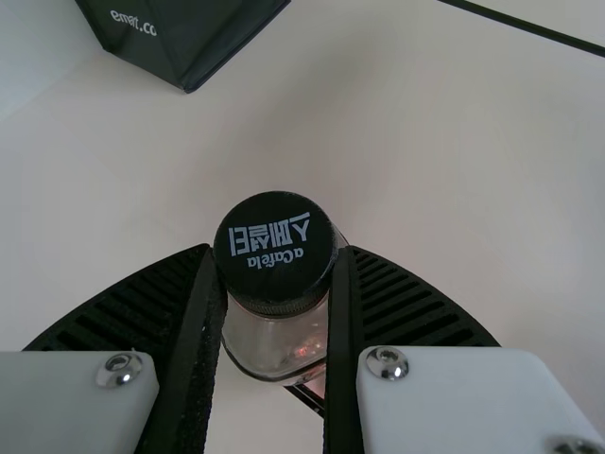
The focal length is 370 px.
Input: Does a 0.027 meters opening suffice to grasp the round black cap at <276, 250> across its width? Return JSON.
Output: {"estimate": false}
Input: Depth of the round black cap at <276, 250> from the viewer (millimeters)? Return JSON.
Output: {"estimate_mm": 116}
